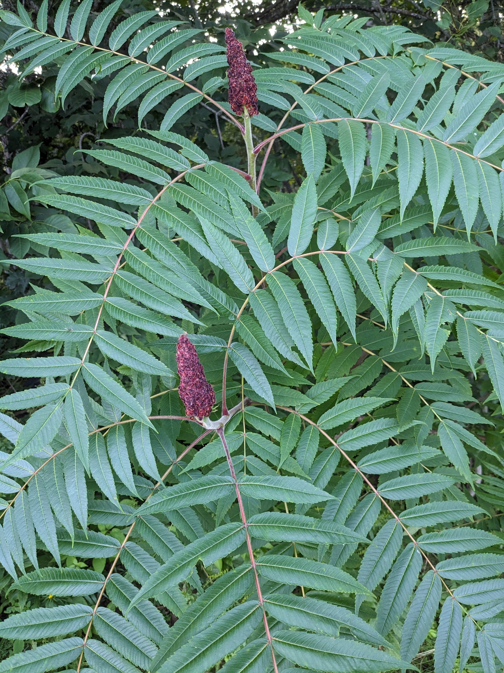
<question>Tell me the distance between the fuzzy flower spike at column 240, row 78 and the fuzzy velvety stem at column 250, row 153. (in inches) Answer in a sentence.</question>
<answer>Taking depth into account, the fuzzy flower spike at column 240, row 78 and the fuzzy velvety stem at column 250, row 153 are 3.9 inches apart.</answer>
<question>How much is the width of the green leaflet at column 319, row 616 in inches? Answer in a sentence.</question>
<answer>A gripper closing on the green leaflet at column 319, row 616 needs an opening of about 1.1 inches.</answer>
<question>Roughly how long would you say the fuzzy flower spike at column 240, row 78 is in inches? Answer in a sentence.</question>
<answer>A ruler laid along the fuzzy flower spike at column 240, row 78 would read about 4.7 inches.</answer>
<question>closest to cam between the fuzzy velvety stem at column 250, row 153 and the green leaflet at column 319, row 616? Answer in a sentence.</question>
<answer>Depth-wise, of the fuzzy velvety stem at column 250, row 153 and the green leaflet at column 319, row 616, the nearer is the green leaflet.</answer>
